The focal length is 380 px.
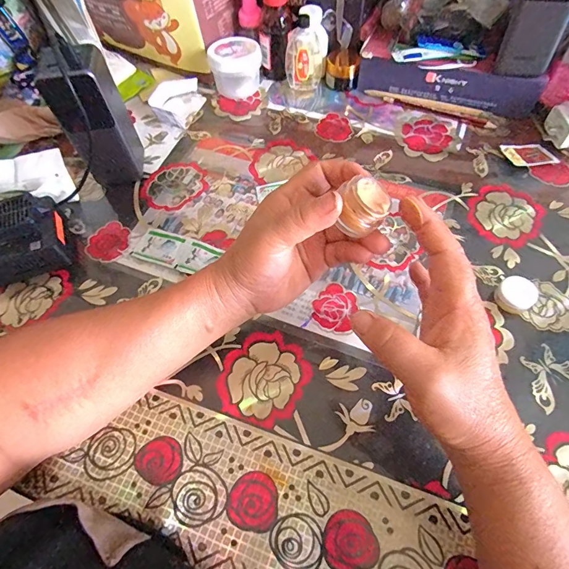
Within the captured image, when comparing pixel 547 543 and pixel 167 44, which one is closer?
pixel 547 543

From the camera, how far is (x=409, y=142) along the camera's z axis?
1.487 feet

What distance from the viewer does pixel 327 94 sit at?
51.2 centimetres

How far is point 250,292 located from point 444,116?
373mm

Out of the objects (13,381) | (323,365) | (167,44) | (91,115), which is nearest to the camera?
(13,381)

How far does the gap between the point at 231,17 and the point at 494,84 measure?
0.34m

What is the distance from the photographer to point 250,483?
0.909 ft

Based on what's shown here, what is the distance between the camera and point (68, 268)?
381 mm

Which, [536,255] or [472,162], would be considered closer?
[536,255]

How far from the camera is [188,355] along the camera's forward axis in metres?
0.29

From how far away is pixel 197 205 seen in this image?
421 mm

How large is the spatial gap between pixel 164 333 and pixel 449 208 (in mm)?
314

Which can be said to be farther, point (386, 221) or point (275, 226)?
point (386, 221)

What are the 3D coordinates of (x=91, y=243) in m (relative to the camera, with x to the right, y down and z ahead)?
(-0.204, -0.043, 0.399)

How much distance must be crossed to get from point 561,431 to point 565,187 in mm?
261

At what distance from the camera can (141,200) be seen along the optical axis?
0.42m

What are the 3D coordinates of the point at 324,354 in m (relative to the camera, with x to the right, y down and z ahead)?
(0.034, 0.060, 0.325)

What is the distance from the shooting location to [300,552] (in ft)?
0.83

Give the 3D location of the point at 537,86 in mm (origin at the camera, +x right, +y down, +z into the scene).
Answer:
(288, -226, 432)

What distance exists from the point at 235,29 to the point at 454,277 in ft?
1.57

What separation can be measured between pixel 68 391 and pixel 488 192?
43.1 centimetres

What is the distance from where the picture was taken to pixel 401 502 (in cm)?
26.7

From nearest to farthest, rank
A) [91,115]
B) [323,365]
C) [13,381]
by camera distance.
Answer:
[13,381] < [323,365] < [91,115]
